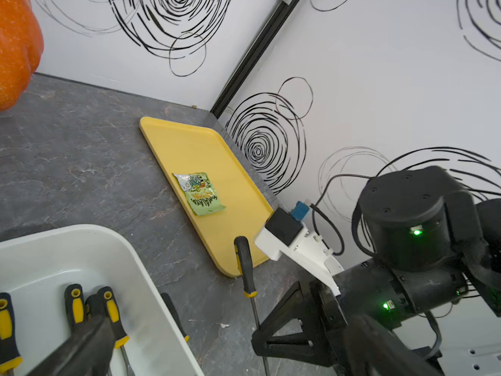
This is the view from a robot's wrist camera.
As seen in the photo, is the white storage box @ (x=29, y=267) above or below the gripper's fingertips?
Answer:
above
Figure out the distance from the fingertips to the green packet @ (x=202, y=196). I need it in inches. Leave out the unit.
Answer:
16.8
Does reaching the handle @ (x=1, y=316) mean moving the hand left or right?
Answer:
left
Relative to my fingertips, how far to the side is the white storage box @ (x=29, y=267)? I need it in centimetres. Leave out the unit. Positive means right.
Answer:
-19.4
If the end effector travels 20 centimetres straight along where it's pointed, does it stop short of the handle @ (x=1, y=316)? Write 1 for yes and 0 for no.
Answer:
0
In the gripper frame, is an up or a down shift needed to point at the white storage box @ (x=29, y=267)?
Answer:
down
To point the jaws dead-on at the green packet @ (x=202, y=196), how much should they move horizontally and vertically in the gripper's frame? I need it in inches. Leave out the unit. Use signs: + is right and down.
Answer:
(-2.1, 6.7)
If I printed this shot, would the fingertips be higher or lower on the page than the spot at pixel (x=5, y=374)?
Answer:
higher
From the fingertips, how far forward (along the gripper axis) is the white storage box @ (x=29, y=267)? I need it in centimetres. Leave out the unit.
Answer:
12.2
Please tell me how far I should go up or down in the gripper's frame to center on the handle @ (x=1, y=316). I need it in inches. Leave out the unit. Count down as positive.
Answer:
4.2
